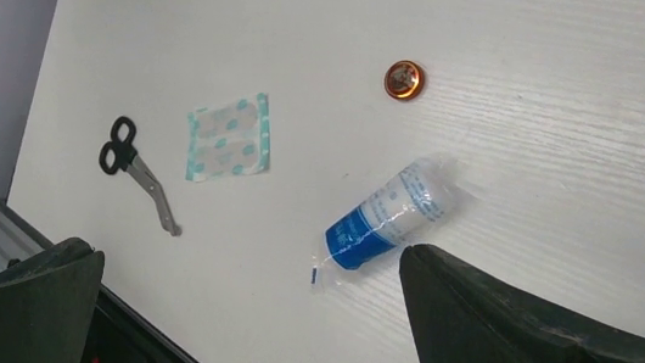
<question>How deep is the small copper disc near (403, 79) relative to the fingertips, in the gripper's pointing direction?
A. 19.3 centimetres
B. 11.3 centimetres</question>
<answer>A</answer>
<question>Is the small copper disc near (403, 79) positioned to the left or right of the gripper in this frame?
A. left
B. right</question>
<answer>B</answer>
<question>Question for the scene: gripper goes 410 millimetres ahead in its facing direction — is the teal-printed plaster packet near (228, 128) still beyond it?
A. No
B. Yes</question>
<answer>A</answer>
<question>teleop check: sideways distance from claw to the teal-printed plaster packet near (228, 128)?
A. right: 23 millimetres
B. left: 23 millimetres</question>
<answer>B</answer>
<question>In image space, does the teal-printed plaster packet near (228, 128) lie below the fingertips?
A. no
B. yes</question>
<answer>A</answer>
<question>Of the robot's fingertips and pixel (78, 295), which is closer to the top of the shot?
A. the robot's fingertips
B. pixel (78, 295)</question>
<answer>A</answer>
